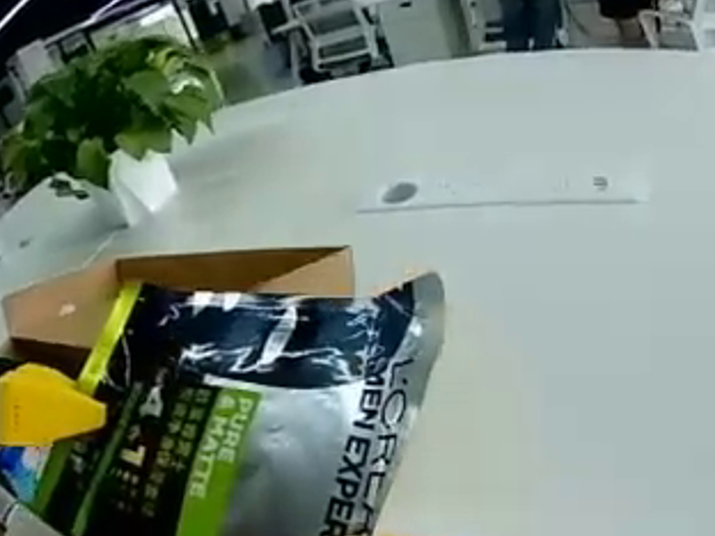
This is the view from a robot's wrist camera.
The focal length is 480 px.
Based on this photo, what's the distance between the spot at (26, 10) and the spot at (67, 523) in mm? 7191
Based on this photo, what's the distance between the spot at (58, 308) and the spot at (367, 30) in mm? 3024
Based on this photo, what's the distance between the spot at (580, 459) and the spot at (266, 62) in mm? 5468
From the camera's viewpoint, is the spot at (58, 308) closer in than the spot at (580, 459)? Nope
